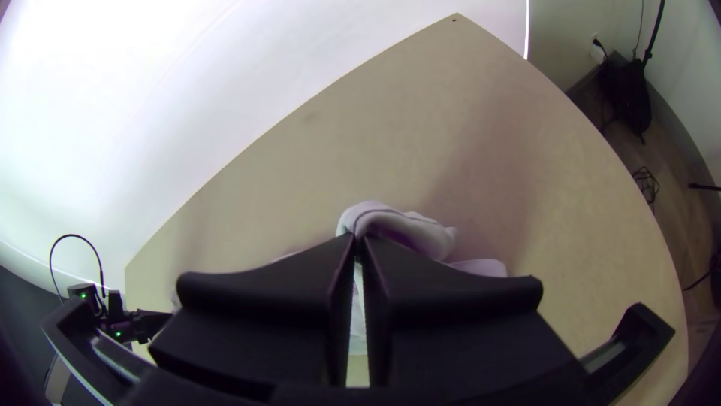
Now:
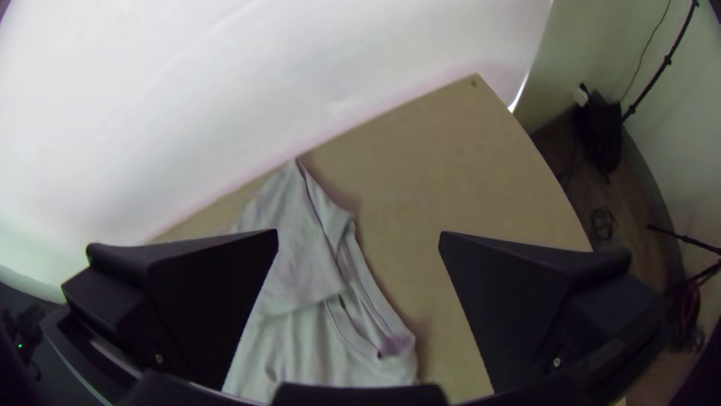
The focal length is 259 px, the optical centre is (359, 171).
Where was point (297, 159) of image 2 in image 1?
[297, 111]
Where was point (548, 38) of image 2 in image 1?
out of view
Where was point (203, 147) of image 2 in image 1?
[218, 107]
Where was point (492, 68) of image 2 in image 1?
[483, 16]
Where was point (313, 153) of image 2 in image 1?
[311, 102]
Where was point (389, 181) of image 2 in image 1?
[378, 108]
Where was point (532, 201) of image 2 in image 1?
[528, 104]
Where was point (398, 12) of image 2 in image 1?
out of view
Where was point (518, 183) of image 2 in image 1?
[509, 90]
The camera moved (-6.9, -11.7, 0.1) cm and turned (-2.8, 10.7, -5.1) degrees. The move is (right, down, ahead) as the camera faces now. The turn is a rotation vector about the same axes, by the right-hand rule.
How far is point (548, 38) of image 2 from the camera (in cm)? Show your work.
Match in image 1: out of view, so can't triangulate
Depth ≈ 44.5 cm
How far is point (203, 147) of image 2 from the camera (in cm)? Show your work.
Match in image 1: (218, 107)
Lens distortion: too large to triangulate
Depth ≈ 33.0 cm
